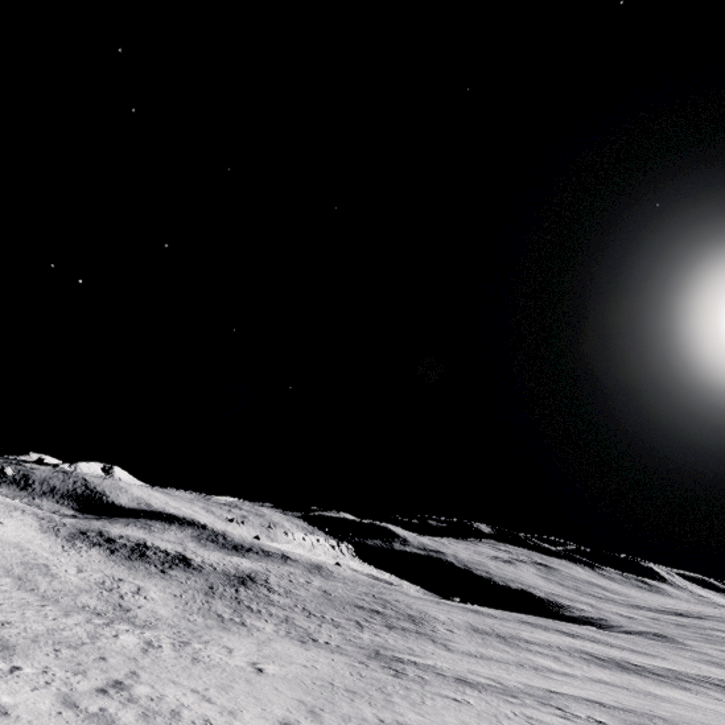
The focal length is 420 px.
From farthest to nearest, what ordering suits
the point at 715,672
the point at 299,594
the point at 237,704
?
the point at 715,672
the point at 299,594
the point at 237,704

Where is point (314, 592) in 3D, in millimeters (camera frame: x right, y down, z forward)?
(-5842, 27795, 48856)

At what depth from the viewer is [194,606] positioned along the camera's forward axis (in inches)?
1252

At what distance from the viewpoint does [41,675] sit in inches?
385

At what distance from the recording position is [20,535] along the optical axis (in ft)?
134

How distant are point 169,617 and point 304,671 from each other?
47.3 feet

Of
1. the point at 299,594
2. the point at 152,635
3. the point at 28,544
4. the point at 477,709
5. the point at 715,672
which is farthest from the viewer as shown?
the point at 715,672

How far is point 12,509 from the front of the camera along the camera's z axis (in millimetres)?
52389

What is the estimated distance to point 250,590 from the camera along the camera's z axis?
42591 mm

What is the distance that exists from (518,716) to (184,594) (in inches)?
1170

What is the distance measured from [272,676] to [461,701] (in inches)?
304

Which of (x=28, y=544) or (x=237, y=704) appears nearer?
(x=237, y=704)

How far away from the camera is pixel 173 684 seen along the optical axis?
1169cm

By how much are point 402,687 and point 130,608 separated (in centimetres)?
2012

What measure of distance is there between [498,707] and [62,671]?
631 inches

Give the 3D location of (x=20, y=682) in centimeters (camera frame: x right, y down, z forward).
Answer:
(-782, 733, 891)

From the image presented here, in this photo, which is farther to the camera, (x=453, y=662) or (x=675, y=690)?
(x=675, y=690)

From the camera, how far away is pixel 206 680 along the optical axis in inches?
510

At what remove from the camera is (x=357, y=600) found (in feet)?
163

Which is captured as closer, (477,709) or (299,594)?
(477,709)

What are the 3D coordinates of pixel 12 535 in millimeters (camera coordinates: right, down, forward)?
(-34528, 17250, 39221)

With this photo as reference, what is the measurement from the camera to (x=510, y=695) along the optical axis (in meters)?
19.8

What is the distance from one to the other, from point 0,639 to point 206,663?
275 inches
